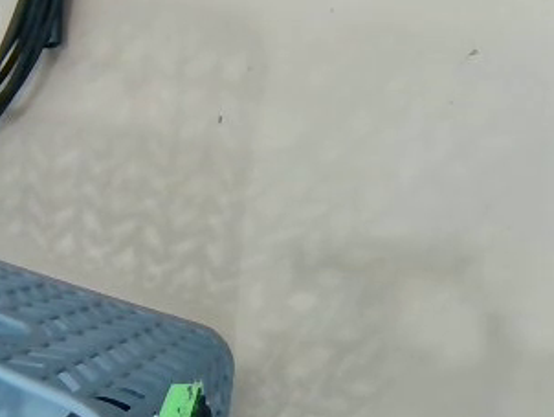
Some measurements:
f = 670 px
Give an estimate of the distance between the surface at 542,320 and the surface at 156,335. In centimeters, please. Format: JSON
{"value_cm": 16.7}
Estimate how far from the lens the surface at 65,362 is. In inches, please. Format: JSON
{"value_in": 8.5}
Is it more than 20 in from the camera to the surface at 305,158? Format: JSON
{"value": false}
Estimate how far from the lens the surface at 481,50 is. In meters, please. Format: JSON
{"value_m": 0.268}
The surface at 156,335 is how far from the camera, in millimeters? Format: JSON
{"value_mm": 281}
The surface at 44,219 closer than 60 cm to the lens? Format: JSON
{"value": true}
